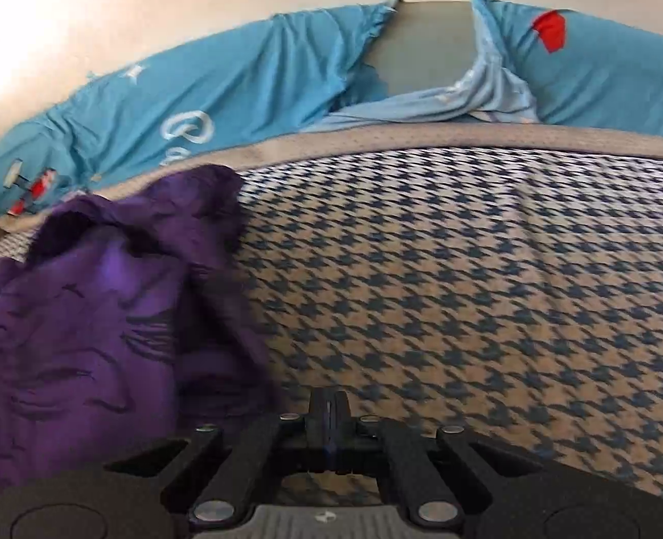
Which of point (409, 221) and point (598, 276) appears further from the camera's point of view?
point (409, 221)

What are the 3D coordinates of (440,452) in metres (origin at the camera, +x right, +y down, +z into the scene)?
(0.025, 0.040, 0.076)

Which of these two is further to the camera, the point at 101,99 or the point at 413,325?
the point at 101,99

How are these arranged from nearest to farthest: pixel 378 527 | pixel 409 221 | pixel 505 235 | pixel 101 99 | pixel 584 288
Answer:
pixel 378 527 → pixel 584 288 → pixel 505 235 → pixel 409 221 → pixel 101 99

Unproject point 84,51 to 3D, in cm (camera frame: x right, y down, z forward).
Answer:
(-40.4, -37.9, 46.1)

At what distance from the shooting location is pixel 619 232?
0.258 metres

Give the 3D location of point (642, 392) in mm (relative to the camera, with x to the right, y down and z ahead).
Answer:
(187, 67, 162)

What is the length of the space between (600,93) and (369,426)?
0.496m

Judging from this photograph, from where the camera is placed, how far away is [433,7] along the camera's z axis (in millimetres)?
362

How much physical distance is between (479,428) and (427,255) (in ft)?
0.451

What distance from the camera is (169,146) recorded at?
0.464m

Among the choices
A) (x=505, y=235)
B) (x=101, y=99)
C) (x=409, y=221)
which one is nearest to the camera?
(x=505, y=235)

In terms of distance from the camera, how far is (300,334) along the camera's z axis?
9.70 inches

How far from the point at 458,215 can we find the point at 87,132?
52.0cm

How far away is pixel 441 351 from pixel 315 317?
8.7cm

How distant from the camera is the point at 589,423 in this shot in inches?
6.27

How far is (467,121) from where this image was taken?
39.4 centimetres

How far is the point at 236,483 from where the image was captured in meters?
0.060

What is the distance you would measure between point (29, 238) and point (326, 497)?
0.593m

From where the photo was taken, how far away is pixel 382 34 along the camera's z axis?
0.377 meters

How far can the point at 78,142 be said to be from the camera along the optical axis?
468mm

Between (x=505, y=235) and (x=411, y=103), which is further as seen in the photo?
(x=411, y=103)

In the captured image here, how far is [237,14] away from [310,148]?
249mm
